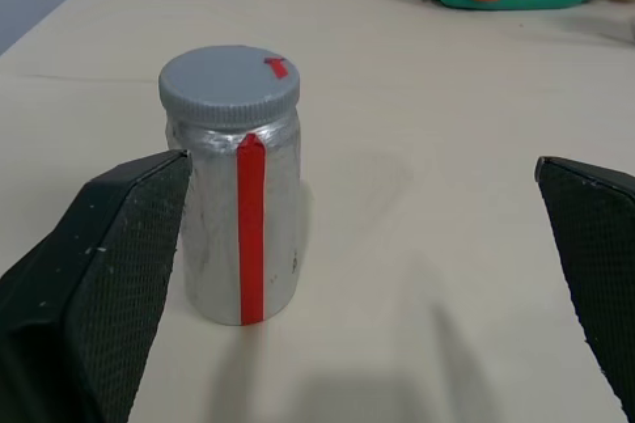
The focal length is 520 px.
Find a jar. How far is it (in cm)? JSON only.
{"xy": [236, 204], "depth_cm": 18.7}
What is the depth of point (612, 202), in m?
0.08
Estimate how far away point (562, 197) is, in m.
0.09
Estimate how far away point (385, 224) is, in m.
0.28
